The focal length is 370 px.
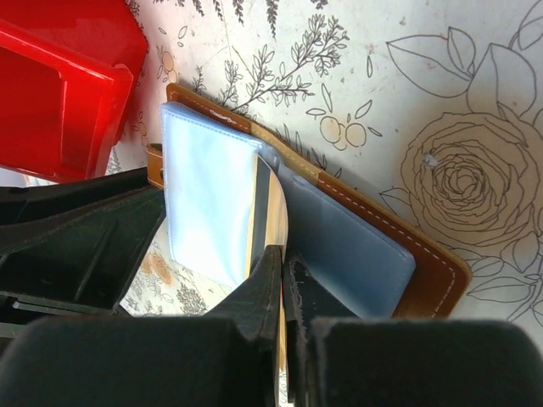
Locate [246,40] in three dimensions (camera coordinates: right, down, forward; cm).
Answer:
(-1.0, -6.3, 14.2)

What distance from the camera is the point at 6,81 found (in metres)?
0.247

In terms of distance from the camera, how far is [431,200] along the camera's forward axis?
10.8cm

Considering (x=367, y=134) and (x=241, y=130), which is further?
(x=241, y=130)

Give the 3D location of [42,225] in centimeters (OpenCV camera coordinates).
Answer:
(-11.3, 1.1, 18.5)

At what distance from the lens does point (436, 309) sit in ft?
0.380

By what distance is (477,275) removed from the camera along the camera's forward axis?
4.14 inches

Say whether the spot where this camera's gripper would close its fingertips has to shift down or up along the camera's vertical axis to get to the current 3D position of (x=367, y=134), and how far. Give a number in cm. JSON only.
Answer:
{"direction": "up", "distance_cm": 4.2}

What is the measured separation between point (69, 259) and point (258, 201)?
110 millimetres

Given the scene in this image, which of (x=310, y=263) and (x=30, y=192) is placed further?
(x=30, y=192)

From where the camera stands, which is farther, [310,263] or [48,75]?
[48,75]

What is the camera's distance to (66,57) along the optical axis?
15.8cm

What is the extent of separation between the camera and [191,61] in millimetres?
173

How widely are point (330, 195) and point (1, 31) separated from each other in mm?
144

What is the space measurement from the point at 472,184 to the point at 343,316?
0.053 metres

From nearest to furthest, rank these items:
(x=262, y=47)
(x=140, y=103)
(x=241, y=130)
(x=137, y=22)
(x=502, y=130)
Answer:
(x=502, y=130)
(x=262, y=47)
(x=241, y=130)
(x=137, y=22)
(x=140, y=103)

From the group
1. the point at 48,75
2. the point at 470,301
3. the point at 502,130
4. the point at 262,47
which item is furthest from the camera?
the point at 48,75

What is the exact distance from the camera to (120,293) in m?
0.215

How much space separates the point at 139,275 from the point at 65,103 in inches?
7.88

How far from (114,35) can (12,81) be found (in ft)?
0.377

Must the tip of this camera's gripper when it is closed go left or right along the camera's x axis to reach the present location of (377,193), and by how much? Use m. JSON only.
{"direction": "right", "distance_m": 0.030}

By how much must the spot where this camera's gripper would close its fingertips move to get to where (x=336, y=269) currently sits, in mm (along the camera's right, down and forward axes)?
(19, 5, -10)

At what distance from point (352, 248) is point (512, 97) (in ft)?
0.221

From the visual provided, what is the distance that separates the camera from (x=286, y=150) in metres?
0.144

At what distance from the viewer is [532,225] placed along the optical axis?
0.295 feet

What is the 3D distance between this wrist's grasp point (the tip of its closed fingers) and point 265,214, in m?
0.020

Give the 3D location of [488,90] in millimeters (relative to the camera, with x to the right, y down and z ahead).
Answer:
(53, -28, 87)
